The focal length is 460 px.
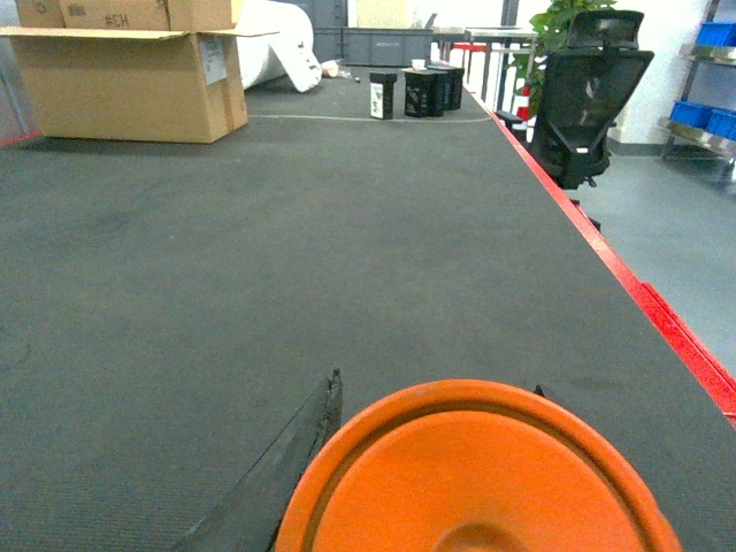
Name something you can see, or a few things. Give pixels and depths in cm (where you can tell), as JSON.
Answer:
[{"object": "black office chair", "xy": [587, 97]}, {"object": "round orange cap", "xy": [470, 482], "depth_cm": 6.4}]

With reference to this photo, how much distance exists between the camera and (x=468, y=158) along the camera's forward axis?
1070 millimetres

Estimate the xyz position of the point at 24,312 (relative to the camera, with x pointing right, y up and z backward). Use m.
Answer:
(-0.393, -0.029, -0.514)

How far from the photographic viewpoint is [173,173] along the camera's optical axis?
0.95m

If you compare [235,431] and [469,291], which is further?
[469,291]

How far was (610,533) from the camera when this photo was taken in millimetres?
62

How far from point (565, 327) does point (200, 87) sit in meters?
0.99

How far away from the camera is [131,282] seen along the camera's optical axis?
0.57 meters

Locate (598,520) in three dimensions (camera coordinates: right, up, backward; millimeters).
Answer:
(30, -32, -63)

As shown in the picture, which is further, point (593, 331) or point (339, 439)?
point (593, 331)

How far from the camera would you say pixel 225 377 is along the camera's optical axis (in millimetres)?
423

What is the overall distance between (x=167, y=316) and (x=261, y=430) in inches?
8.28

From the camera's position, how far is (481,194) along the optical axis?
87.1 centimetres

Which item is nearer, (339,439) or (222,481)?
(339,439)

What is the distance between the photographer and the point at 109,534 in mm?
298

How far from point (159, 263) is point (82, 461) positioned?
0.32 meters

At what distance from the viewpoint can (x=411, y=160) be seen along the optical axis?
1.05m

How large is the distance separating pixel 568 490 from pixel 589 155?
8.448 feet
